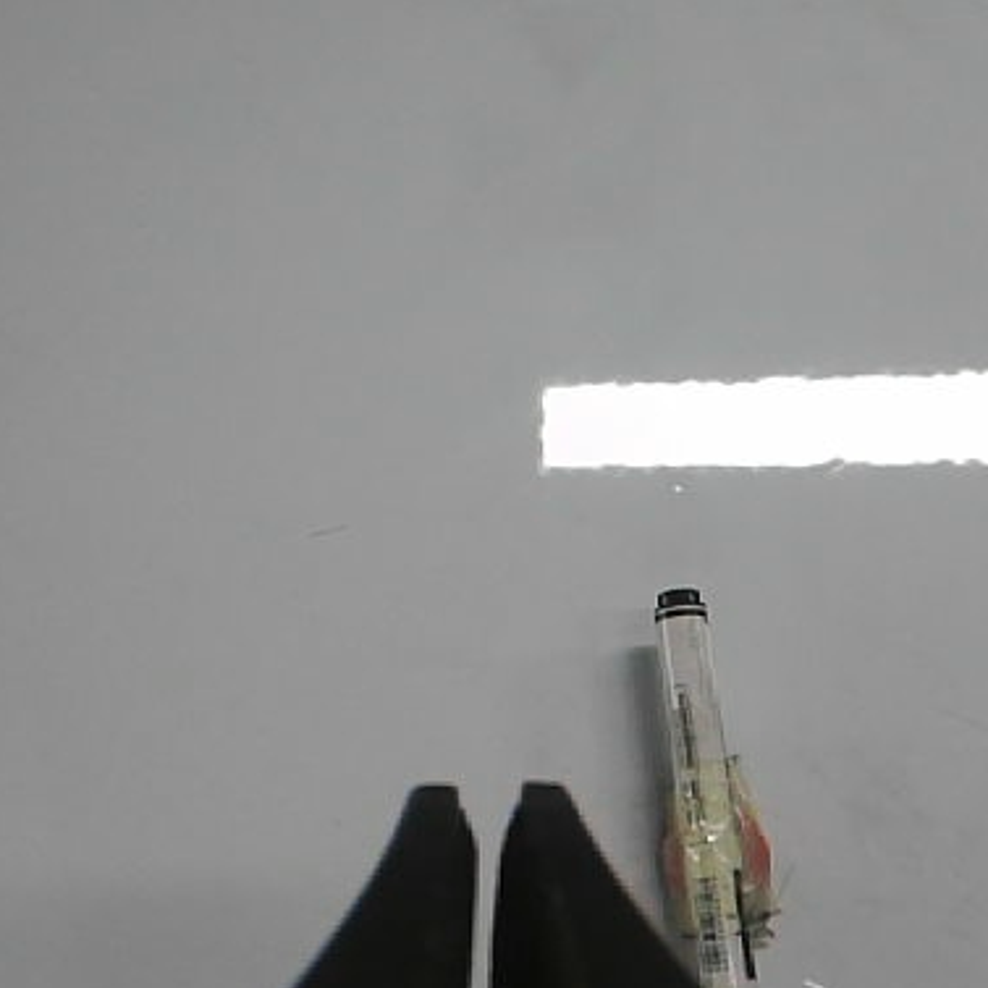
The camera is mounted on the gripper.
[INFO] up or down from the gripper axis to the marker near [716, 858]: Down.
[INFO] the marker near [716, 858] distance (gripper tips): 25.0 cm.
